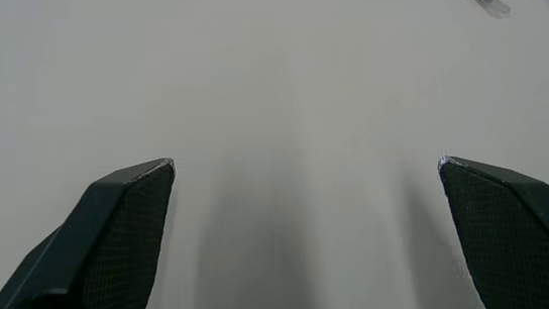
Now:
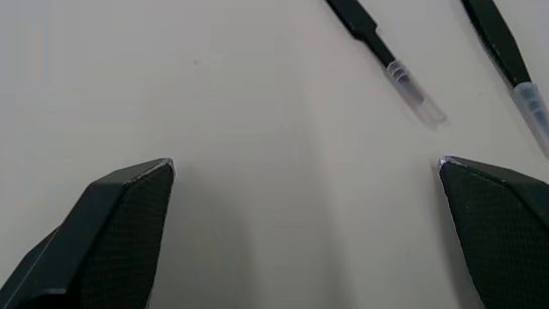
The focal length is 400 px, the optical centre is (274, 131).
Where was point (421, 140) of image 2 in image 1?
[490, 26]
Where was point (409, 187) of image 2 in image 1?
[484, 51]
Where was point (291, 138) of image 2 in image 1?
[401, 23]
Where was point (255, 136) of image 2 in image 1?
[376, 22]
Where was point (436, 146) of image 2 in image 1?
[501, 29]
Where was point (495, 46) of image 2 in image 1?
out of view
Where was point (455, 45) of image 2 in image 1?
out of view
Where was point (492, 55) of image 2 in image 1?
out of view
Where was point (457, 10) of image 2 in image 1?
out of view
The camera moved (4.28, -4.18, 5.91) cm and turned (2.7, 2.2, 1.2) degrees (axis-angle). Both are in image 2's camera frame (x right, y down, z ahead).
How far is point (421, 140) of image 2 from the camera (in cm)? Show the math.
In image 1: (490, 26)
Lens distortion: small
With the camera's turn undone = (490, 26) rotated by (-2.7, -2.2, -1.2) degrees = (466, 44)
Disparity in y = 44 - 140 = -96 px
Pixels from centre = 44 - 131 = -87 px
Depth = (focal length * move down - pixels from centre * move ahead) / disparity = (400 * (-4.18) - (-87) * 5.91) / (-96) = (-1672 - (-514.17)) / (-96) = -1157.83 / (-96) = 12.1 cm
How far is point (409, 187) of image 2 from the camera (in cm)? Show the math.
In image 1: (484, 51)
Lens distortion: small
With the camera's turn undone = (484, 51) rotated by (-2.7, -2.2, -1.2) degrees = (462, 68)
Disparity in y = 68 - 187 = -119 px
Pixels from centre = 68 - 131 = -63 px
Depth = (focal length * move down - pixels from centre * move ahead) / disparity = (400 * (-4.18) - (-63) * 5.91) / (-119) = (-1672 - (-372.33)) / (-119) = -1299.67 / (-119) = 10.9 cm
